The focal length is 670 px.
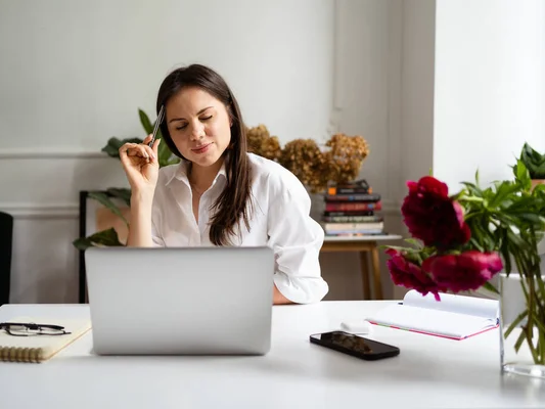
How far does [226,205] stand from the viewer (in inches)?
81.2

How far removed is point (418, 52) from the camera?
3352 mm

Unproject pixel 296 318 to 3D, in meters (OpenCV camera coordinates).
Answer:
(0.05, 0.26, 1.53)

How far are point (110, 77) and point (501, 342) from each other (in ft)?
8.97

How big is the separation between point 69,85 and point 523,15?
2232 mm

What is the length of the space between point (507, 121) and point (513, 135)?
0.24 feet

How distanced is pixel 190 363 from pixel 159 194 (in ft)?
3.61

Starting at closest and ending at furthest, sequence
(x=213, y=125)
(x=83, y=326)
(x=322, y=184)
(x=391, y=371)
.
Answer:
(x=391, y=371), (x=83, y=326), (x=213, y=125), (x=322, y=184)

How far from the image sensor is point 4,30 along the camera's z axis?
3.35 meters

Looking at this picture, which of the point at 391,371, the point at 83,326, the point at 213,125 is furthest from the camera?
the point at 213,125

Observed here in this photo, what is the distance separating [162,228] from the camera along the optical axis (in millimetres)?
2198

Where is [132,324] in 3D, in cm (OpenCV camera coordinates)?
(-25, 21, 118)

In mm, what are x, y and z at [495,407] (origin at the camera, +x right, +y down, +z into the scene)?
(314, 286, 955)

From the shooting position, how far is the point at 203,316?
3.85ft

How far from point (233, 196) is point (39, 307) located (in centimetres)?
66

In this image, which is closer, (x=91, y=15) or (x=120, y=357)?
(x=120, y=357)

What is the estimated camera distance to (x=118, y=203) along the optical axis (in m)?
3.39

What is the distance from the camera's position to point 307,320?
4.97 ft

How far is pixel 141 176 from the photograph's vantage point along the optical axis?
193 centimetres

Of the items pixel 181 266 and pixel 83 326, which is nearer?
pixel 181 266

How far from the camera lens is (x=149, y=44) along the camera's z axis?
342 cm

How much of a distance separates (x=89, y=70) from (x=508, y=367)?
280cm

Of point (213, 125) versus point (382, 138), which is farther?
point (382, 138)
